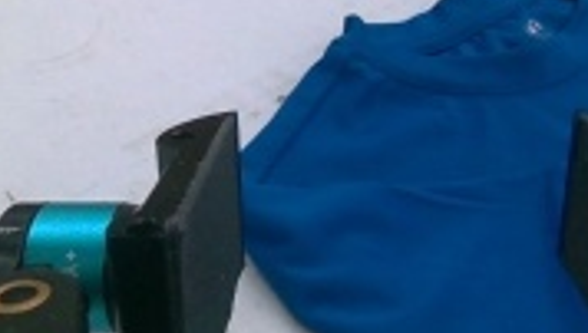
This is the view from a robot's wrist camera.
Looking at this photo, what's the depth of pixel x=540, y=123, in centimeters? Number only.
25.5
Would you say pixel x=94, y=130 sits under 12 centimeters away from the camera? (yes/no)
No.
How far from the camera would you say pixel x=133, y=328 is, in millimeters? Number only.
80
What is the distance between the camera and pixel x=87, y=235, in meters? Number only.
0.083
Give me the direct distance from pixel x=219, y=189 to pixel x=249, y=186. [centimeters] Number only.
12.7
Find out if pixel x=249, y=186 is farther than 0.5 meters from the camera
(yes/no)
No.
